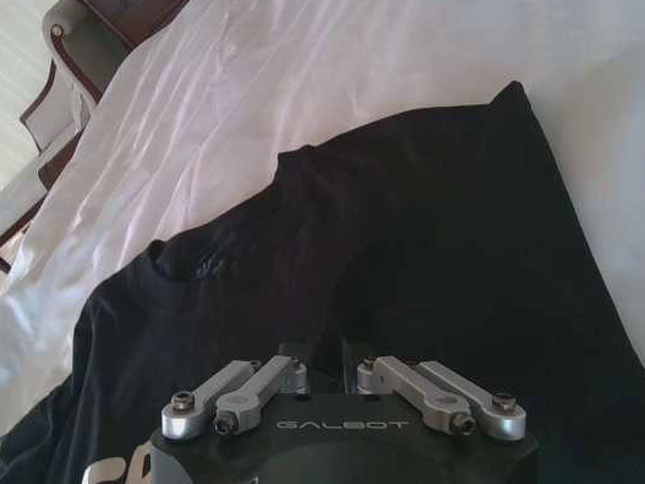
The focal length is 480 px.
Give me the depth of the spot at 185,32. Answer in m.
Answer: 0.999 meters
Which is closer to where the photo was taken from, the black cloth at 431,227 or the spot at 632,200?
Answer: The spot at 632,200
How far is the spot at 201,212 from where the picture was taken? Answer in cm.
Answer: 43.1 centimeters
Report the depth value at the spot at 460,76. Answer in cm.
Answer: 32.4 centimeters
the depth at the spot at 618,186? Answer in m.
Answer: 0.214 meters
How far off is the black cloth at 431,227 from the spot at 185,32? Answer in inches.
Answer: 36.5 inches
